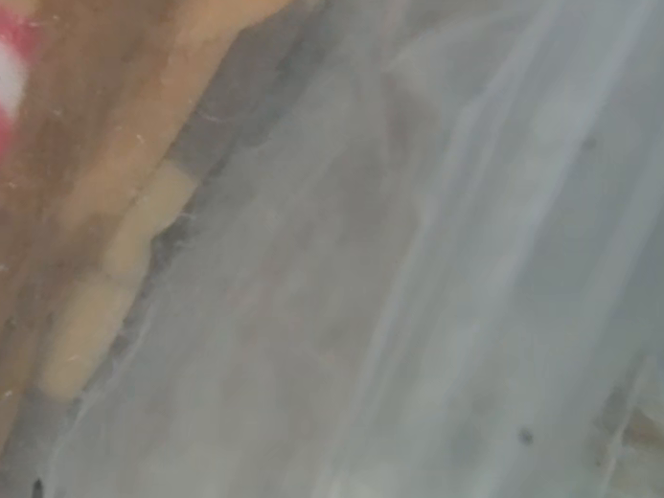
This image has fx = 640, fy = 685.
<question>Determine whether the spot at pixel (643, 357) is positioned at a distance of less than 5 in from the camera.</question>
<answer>no</answer>
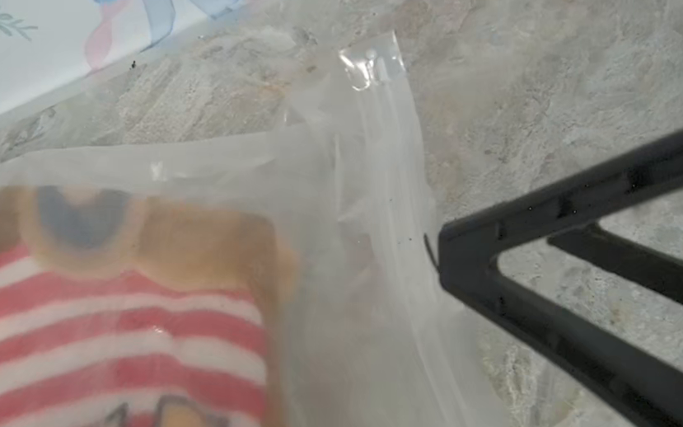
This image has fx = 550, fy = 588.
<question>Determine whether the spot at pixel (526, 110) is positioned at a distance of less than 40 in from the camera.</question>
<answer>yes</answer>
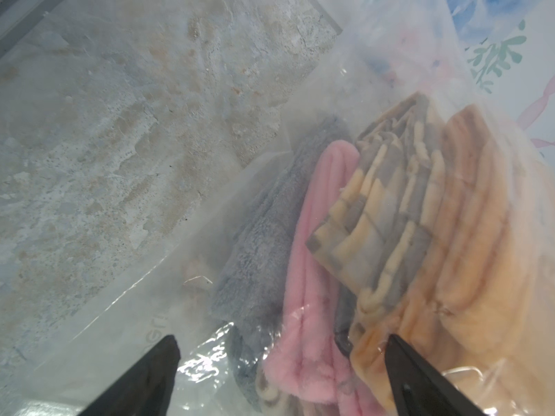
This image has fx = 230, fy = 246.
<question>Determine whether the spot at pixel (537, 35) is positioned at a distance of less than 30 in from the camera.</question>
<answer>yes</answer>
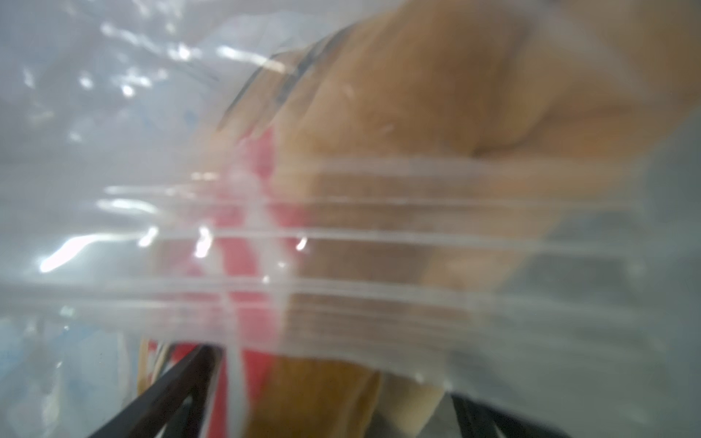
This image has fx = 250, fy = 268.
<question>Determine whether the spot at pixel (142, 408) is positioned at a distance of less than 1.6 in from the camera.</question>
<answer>no</answer>
